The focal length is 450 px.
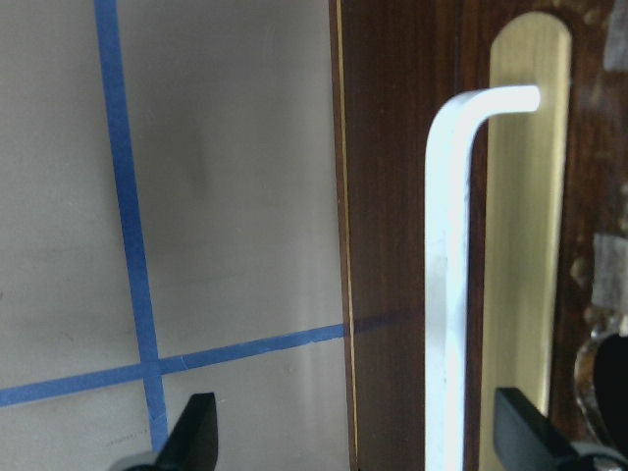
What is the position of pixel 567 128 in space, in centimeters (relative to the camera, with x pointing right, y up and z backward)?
(7.0, 3.1, -12.7)

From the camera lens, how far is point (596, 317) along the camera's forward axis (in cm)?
12.9

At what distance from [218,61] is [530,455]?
230 mm

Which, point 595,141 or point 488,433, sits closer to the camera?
point 595,141

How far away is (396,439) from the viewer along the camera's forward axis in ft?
0.862

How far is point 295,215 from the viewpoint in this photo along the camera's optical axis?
0.283m

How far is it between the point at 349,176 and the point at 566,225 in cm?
15.0

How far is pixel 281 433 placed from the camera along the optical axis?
309 millimetres

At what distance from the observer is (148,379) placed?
26.9cm

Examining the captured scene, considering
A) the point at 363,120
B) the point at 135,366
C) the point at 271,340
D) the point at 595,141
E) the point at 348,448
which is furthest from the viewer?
the point at 348,448

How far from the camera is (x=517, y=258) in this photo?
0.147 m

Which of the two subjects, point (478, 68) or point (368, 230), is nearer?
point (478, 68)

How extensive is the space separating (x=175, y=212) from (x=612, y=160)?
209mm

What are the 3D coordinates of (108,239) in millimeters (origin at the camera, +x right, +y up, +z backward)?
(-113, -1, -246)

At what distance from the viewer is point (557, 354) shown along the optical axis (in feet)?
0.466

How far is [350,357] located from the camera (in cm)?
30.6

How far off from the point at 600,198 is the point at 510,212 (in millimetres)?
28

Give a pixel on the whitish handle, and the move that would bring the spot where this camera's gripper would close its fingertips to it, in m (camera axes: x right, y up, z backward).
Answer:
[446,294], offset (0.028, 0.040, 0.020)
